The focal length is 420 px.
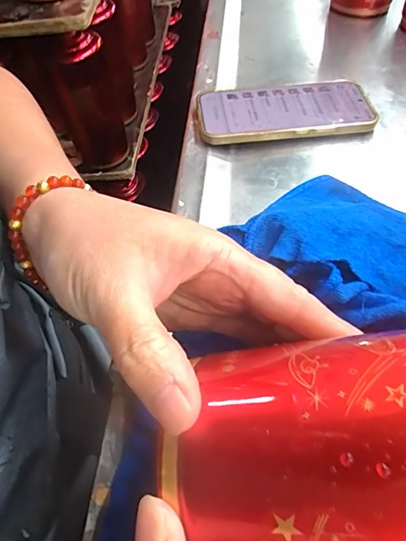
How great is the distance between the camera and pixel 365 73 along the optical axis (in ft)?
1.471

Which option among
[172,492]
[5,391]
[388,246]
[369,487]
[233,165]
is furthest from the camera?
[233,165]

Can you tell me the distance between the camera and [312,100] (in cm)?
39.8

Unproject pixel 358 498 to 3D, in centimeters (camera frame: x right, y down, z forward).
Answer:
(4.1, 6.0, 11.1)

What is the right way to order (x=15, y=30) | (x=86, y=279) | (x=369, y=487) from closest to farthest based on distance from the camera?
(x=369, y=487), (x=86, y=279), (x=15, y=30)

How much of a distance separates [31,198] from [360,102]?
0.321 meters

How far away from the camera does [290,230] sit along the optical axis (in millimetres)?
259

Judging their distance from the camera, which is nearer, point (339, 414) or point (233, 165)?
point (339, 414)

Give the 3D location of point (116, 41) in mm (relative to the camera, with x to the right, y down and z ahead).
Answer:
(-119, -316, 579)

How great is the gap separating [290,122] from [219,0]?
0.315m

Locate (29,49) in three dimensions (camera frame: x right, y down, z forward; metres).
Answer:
(-0.206, -0.262, 0.497)

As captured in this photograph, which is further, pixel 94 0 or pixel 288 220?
pixel 94 0

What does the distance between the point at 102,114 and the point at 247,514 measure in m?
0.558

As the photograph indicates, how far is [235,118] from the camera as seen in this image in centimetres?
38.4

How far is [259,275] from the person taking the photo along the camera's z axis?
0.575 feet

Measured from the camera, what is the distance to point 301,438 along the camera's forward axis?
0.395 feet

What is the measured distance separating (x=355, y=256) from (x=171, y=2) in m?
0.980

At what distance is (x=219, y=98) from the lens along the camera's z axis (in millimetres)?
407

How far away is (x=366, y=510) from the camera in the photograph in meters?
0.110

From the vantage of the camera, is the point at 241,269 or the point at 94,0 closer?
the point at 241,269

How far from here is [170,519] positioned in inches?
4.96
